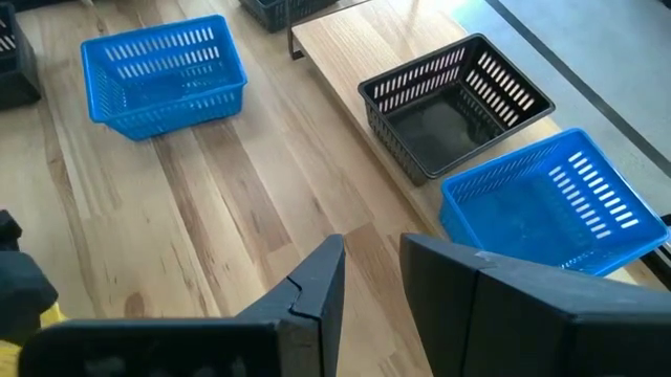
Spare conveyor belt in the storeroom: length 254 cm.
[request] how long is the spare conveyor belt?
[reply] The spare conveyor belt is 254 cm long.
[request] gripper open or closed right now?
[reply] Open
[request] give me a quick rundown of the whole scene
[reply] Looking down past two dark gripper fingers at a light wood surface with slatted plastic baskets in blue and black. A blue one sits at upper left, and a black one and another blue one sit on a raised wooden board at right. More dark baskets are cut off at the top and left edges, and there's a grey floor at upper right.
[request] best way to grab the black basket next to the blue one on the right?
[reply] Pinch the rim from above
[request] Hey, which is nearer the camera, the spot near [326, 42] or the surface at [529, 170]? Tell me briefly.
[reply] The surface at [529, 170] is closer.
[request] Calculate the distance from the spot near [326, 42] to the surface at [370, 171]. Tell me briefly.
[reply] The distance is about 6.4 in.
